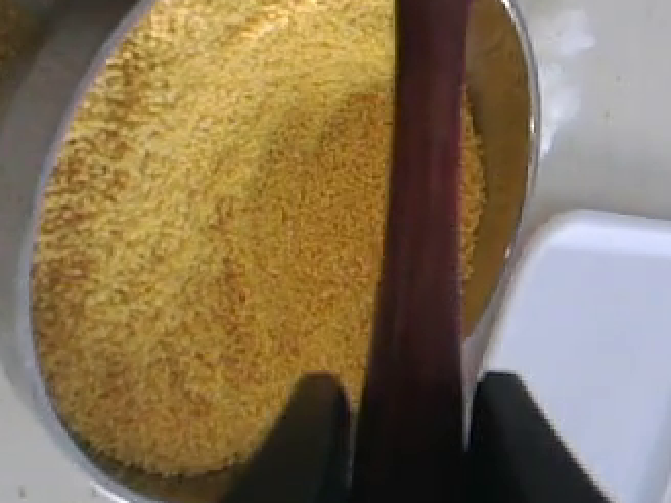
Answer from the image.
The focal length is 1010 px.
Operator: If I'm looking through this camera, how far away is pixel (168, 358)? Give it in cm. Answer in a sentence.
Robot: The camera is separated from pixel (168, 358) by 22.6 cm.
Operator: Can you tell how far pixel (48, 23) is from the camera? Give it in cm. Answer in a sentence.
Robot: Pixel (48, 23) has a depth from the camera of 19.6 cm.
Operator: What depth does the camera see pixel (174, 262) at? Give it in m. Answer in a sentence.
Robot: Pixel (174, 262) has a depth from the camera of 0.221 m.
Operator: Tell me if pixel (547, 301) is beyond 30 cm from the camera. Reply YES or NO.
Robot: YES
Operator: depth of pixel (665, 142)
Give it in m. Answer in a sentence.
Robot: The estimated depth of pixel (665, 142) from the camera is 0.430 m.
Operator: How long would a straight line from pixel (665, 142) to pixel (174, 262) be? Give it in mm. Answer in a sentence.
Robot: A straight line from pixel (665, 142) to pixel (174, 262) would be 280 mm long.
